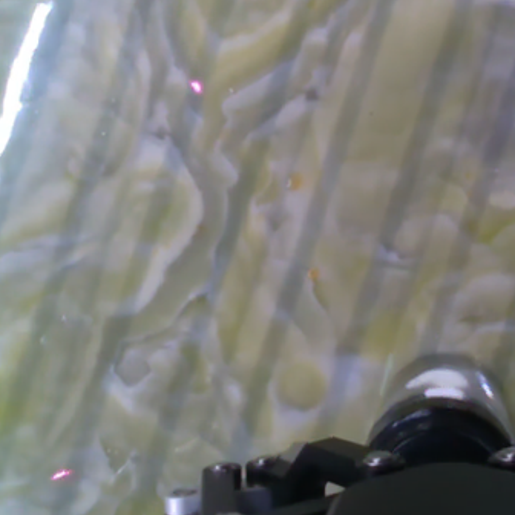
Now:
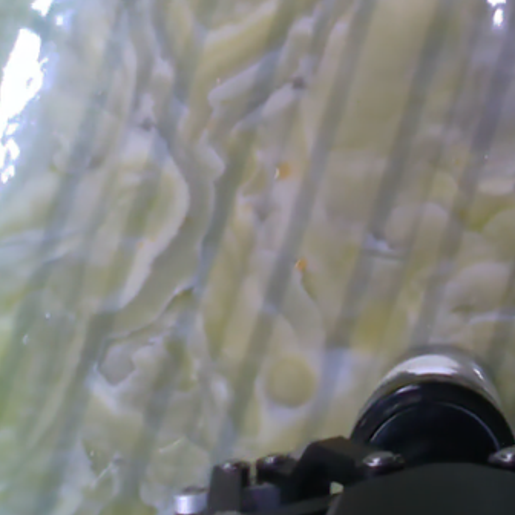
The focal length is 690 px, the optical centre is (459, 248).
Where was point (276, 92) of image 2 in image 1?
[289, 103]
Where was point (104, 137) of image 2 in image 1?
[119, 144]
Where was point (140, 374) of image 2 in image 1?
[155, 377]
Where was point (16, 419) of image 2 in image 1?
[36, 418]
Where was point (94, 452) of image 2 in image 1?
[111, 450]
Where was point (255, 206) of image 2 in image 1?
[267, 215]
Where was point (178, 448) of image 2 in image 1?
[193, 447]
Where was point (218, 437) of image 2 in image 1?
[231, 438]
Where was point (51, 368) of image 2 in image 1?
[69, 370]
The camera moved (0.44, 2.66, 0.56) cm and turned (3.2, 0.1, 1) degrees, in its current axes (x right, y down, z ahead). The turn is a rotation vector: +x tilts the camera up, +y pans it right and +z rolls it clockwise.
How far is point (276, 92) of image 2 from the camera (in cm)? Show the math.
Match in image 1: (289, 103)
Lens distortion: small
With the camera's turn undone = (289, 103) rotated by (-3.2, -0.1, -1) degrees = (287, 146)
Parallax in y = 146 - 92 = 54 px
Pixels from centre = 146 - 248 = -102 px
Depth = (focal length × move down - pixels from centre × move ahead) / parallax = (690 × 2.66 - (-102) × 0.56) / 54 = (1835.4 - (-57.12)) / 54 = 1892.52 / 54 = 35.0 cm
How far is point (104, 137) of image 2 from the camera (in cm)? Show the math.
Match in image 1: (119, 144)
Lens distortion: small
With the camera's turn undone = (119, 144) rotated by (-3.2, -0.1, -1) degrees = (118, 189)
Parallax in y = 189 - 137 = 52 px
Pixels from centre = 189 - 248 = -59 px
Depth = (focal length × move down - pixels from centre × move ahead) / parallax = (690 × 2.66 - (-59) × 0.56) / 52 = (1835.4 - (-33.04)) / 52 = 1868.44 / 52 = 35.9 cm
